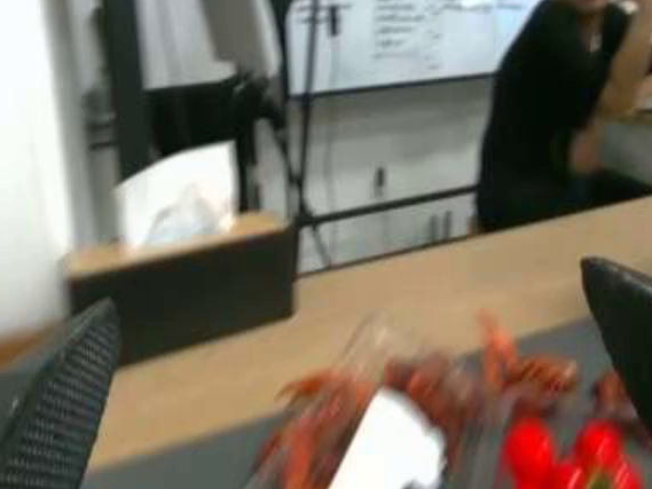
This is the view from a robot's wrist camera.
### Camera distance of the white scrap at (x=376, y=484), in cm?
About 31.7 cm.

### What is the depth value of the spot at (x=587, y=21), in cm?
About 175.4 cm.

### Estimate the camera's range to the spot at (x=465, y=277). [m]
About 0.685 m.

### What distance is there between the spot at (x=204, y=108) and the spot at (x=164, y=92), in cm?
About 19.7 cm.

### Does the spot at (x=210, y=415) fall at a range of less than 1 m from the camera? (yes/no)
Yes.

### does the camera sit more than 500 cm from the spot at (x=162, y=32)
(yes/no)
No.

